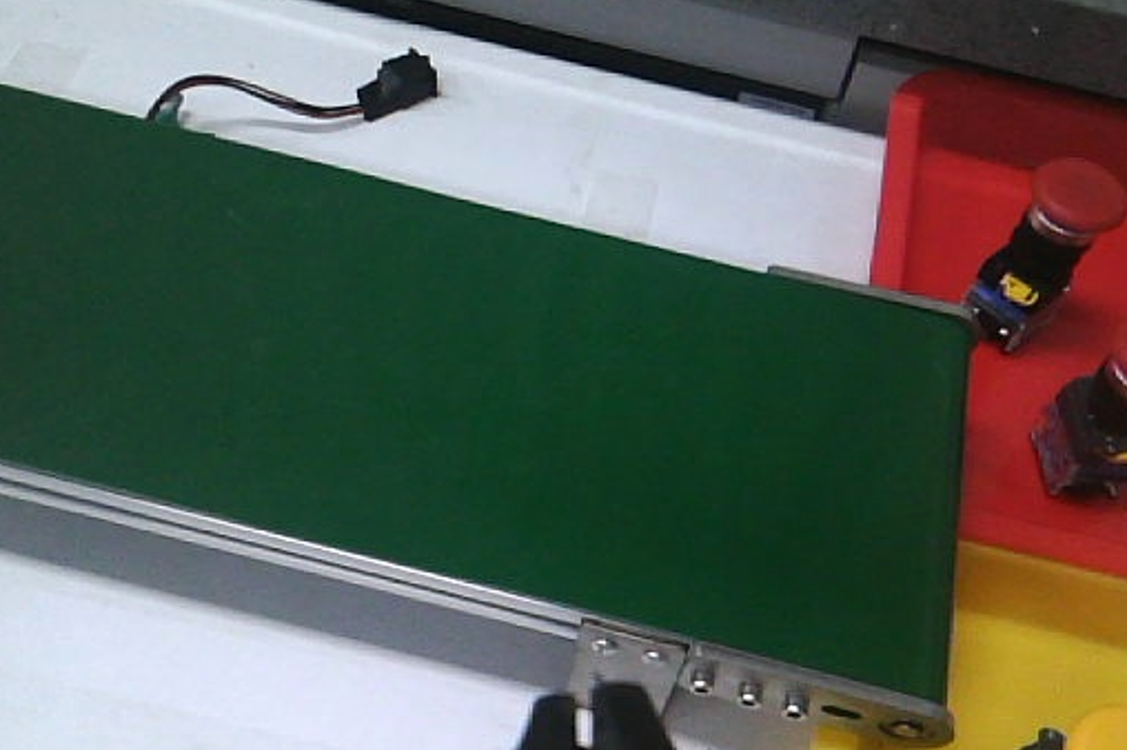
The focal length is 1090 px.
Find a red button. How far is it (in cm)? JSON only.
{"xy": [1079, 194], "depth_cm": 42.4}
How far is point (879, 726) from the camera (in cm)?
33.0
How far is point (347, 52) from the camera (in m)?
0.545
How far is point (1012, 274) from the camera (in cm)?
45.0
